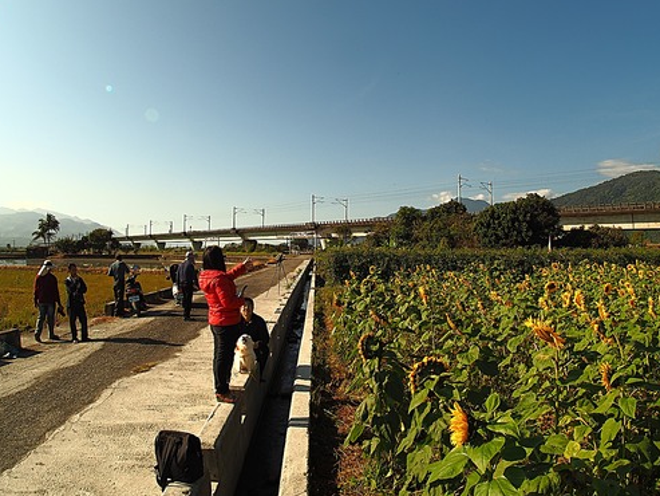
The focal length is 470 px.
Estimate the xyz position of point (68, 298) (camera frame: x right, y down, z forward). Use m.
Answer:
(-5.23, 1.01, 9.67)

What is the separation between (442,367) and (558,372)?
64 cm

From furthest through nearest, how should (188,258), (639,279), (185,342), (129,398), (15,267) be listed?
(15,267)
(188,258)
(185,342)
(639,279)
(129,398)

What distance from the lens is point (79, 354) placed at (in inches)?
348

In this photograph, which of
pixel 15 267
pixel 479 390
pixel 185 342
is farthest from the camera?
pixel 15 267

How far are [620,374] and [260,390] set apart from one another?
4848 millimetres

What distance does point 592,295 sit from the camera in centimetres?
585

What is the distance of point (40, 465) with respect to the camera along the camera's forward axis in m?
4.50

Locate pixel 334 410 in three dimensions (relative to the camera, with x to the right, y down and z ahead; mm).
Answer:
(56, 1953, 5692)

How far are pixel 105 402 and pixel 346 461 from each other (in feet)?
11.4

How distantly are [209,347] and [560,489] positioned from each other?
8236mm

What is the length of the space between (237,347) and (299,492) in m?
2.18

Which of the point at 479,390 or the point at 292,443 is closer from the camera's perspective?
the point at 479,390

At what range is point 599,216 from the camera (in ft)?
183

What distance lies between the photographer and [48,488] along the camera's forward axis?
4093 mm

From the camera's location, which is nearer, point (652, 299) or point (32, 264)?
point (652, 299)

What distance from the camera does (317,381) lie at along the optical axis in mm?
6635

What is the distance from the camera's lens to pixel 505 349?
4150 millimetres

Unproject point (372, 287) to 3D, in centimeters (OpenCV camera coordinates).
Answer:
(82, 76, 896)

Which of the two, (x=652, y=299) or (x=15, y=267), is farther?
(x=15, y=267)

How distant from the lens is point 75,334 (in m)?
9.99

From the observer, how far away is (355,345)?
18.6 ft

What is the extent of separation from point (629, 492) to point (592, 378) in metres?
1.05
